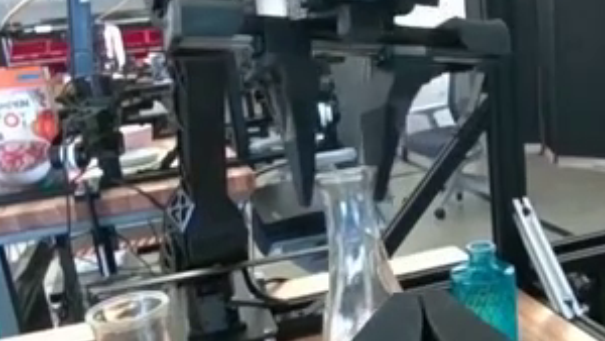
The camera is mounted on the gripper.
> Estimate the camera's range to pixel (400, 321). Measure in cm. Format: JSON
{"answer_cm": 8.9}
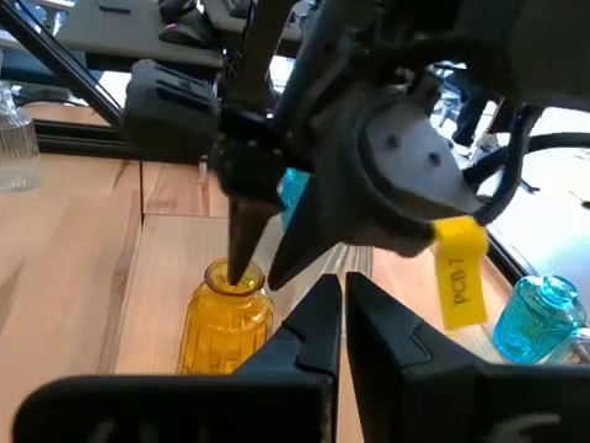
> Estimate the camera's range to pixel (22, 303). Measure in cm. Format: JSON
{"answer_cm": 38.0}
